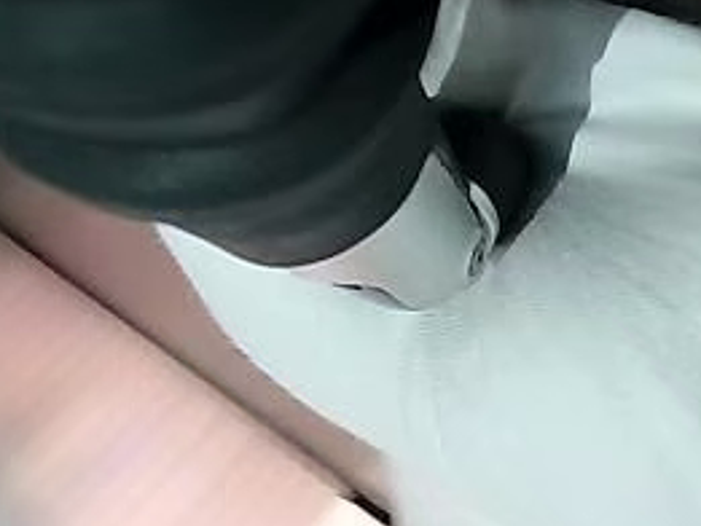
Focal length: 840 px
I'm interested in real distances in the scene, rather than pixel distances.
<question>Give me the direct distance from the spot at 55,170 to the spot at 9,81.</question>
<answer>1.3 cm</answer>
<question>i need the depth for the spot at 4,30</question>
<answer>7.8 cm</answer>
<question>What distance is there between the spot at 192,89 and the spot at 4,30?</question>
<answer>1.5 cm</answer>
